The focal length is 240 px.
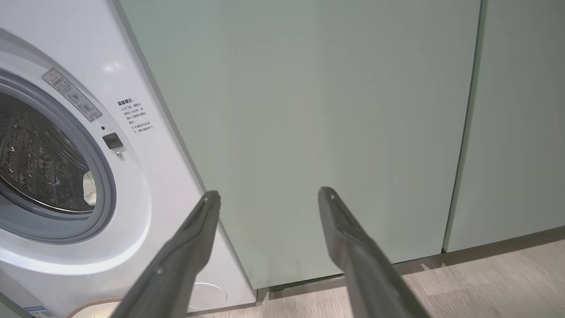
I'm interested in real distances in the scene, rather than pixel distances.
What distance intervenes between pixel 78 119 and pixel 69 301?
48.1cm

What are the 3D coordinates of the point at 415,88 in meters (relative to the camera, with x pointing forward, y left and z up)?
(0.337, -0.182, 0.097)

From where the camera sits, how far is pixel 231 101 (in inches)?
12.56

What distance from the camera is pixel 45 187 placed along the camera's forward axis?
1.573 ft

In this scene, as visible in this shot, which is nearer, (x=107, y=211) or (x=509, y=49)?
(x=509, y=49)

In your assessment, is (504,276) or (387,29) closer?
(387,29)

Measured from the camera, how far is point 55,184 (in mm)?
481

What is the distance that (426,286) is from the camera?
543 millimetres

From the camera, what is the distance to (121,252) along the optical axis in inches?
18.08

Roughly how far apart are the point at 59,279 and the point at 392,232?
707 millimetres

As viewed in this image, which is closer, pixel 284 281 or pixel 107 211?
pixel 107 211

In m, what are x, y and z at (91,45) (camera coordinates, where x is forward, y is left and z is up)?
(0.270, 0.228, 0.137)

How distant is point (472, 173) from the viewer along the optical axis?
1.370 feet

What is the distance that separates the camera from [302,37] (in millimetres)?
292

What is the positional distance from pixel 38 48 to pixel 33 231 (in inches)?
15.14

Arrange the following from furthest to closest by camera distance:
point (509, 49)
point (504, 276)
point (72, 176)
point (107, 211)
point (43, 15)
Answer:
point (504, 276)
point (72, 176)
point (107, 211)
point (509, 49)
point (43, 15)

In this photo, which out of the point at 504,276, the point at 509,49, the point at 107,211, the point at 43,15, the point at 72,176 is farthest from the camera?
the point at 504,276

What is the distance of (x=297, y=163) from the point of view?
37.3 cm

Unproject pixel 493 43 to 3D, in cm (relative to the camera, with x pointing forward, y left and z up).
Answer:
(31.9, -27.8, 15.3)

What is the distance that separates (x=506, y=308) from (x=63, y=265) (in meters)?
0.925

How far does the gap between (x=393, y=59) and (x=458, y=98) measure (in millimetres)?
122

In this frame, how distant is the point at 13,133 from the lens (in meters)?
0.413

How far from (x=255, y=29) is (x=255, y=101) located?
85 mm
